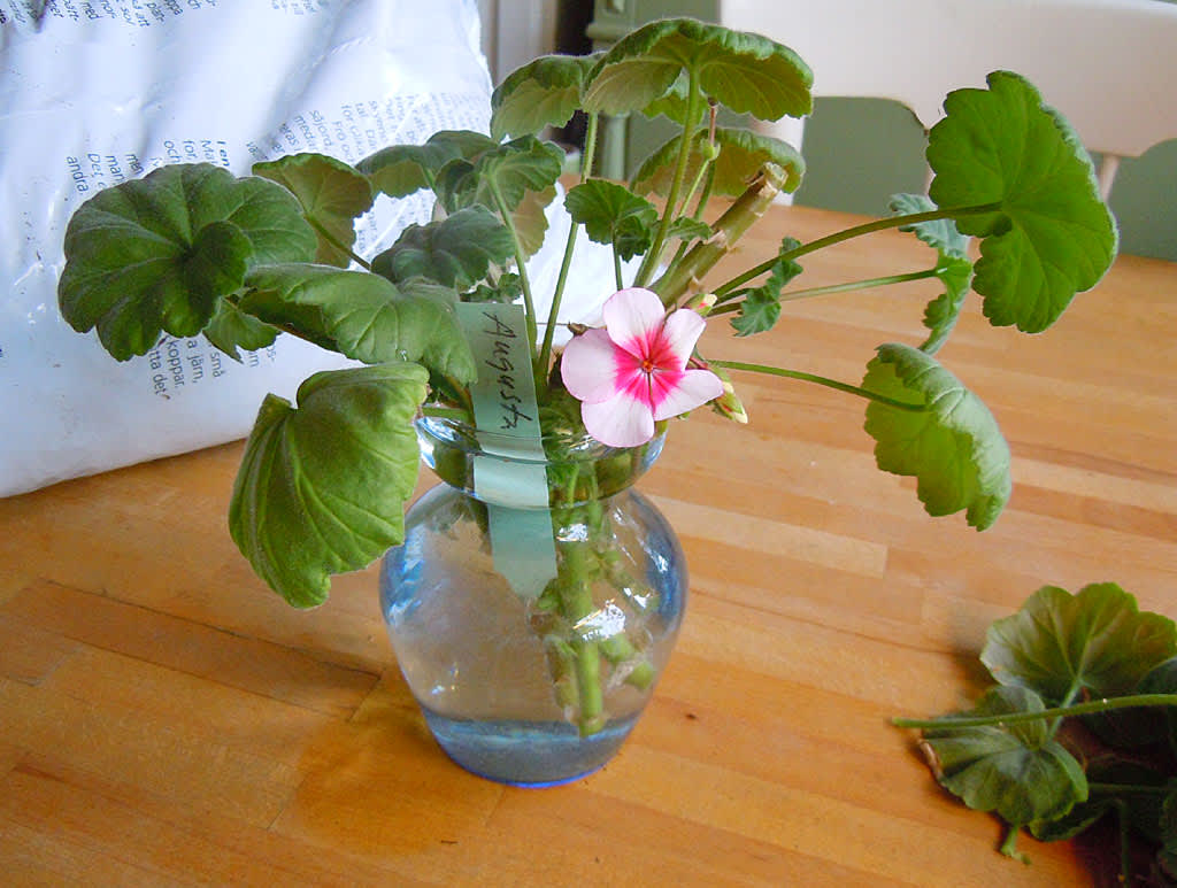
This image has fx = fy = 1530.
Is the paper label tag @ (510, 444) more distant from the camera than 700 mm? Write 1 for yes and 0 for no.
0
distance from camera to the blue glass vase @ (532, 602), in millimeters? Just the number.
421
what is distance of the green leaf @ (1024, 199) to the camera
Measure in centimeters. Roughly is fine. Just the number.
37
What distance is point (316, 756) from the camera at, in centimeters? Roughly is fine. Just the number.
46
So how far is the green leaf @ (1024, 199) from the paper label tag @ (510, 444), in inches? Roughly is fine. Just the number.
5
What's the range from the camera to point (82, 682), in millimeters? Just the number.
480
